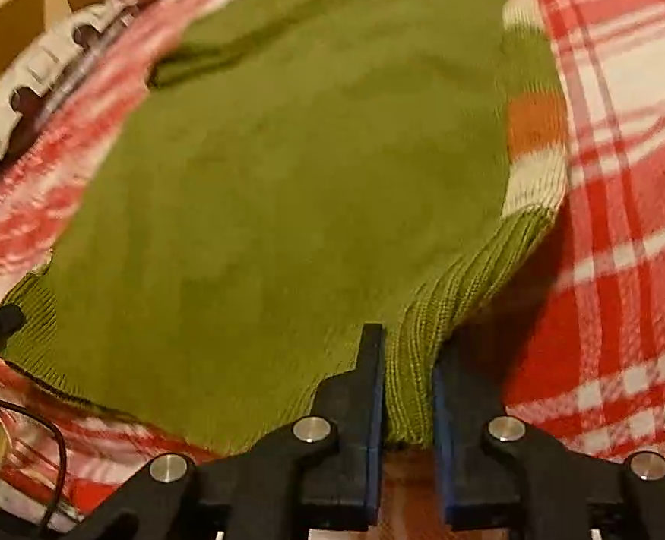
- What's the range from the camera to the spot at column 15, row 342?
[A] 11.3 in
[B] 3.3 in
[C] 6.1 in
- [A] 11.3 in
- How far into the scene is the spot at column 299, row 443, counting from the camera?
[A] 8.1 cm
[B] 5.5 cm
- [A] 8.1 cm
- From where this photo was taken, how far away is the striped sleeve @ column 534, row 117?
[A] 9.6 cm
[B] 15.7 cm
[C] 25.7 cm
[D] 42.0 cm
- [B] 15.7 cm
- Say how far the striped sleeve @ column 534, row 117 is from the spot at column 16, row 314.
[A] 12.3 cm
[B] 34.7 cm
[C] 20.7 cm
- [B] 34.7 cm
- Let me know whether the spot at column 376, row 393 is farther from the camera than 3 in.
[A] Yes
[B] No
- [A] Yes
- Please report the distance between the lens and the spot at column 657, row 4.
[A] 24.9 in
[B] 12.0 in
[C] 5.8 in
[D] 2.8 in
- [C] 5.8 in
